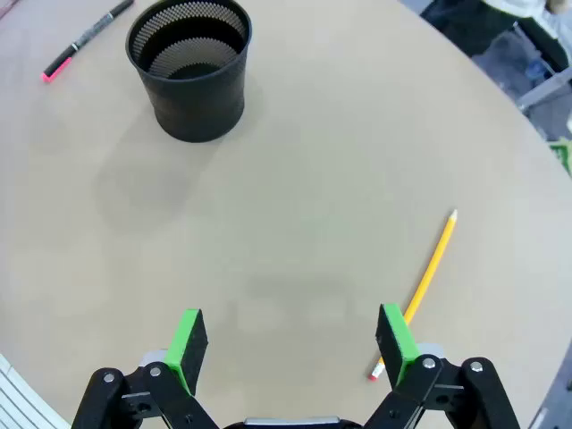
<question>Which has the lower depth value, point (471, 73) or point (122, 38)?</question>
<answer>From the camera's viewpoint, the closer of point (471, 73) and point (122, 38) is point (122, 38).</answer>
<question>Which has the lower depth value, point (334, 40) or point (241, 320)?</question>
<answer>From the camera's viewpoint, the closer of point (334, 40) and point (241, 320) is point (241, 320).</answer>
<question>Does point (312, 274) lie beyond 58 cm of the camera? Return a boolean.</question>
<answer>False</answer>
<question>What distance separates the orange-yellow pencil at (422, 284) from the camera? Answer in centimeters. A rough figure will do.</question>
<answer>The picture puts the orange-yellow pencil at (422, 284) at a depth of 28 cm.</answer>
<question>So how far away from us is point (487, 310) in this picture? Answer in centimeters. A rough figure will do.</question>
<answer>The camera depth at point (487, 310) is 29 cm.</answer>
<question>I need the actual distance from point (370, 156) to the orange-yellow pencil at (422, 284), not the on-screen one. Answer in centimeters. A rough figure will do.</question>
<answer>The actual distance between point (370, 156) and the orange-yellow pencil at (422, 284) is close to 13 cm.</answer>
